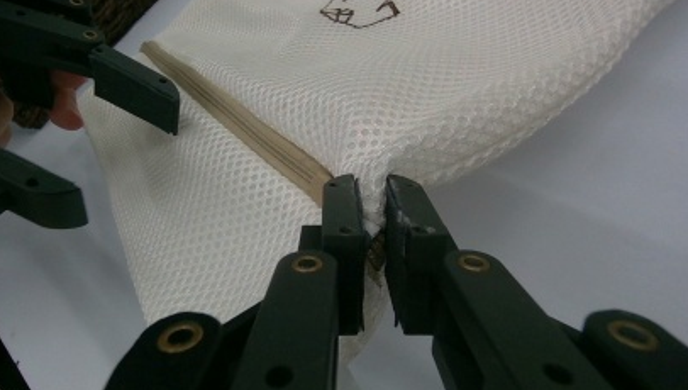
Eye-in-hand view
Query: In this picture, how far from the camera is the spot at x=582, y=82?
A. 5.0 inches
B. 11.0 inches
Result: A
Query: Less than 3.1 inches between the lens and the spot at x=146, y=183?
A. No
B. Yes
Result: A
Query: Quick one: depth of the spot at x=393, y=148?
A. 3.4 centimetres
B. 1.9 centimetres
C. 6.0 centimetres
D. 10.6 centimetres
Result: D
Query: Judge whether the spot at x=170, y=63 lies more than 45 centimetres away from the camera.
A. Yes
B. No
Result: B
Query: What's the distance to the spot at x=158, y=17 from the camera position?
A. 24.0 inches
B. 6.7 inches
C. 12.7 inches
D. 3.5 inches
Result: C
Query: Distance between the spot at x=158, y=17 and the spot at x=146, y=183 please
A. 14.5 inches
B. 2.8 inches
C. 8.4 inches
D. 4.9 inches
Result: C
